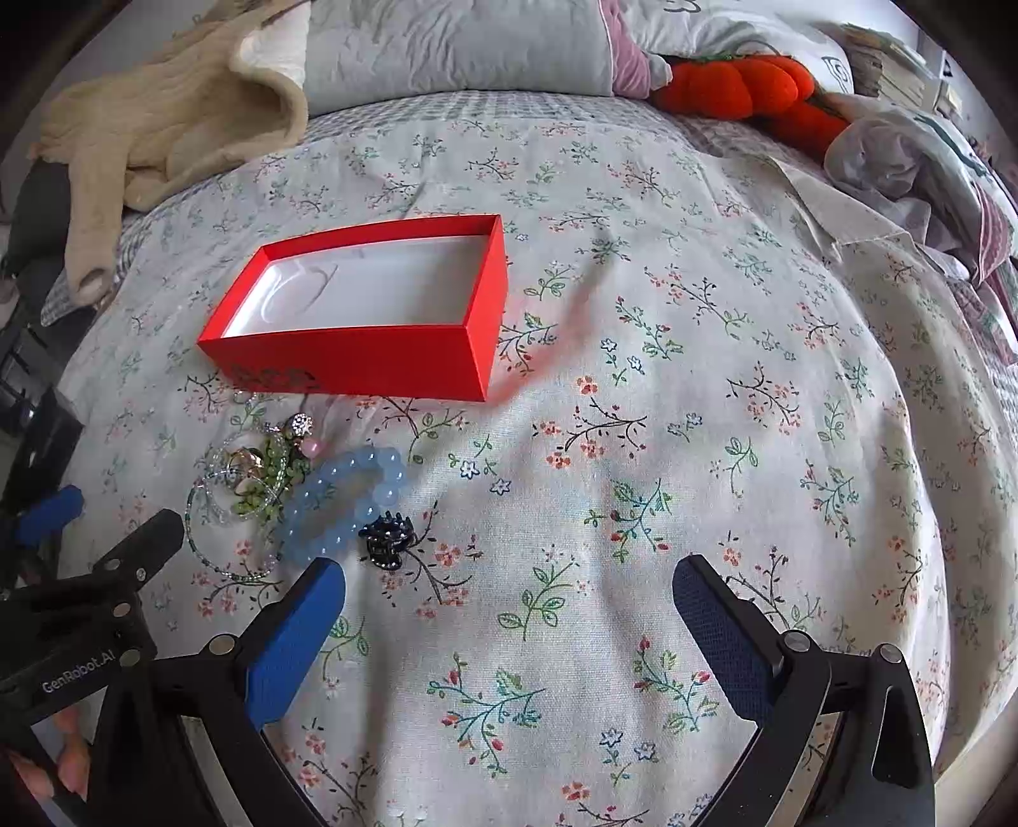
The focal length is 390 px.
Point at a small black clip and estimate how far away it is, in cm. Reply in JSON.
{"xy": [385, 541], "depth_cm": 16.2}
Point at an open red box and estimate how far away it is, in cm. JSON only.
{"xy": [357, 363], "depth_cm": 18.4}
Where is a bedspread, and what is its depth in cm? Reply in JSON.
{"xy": [700, 382], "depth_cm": 20.9}
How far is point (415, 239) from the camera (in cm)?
20.8
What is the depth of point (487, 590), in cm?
16.0
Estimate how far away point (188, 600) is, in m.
0.154
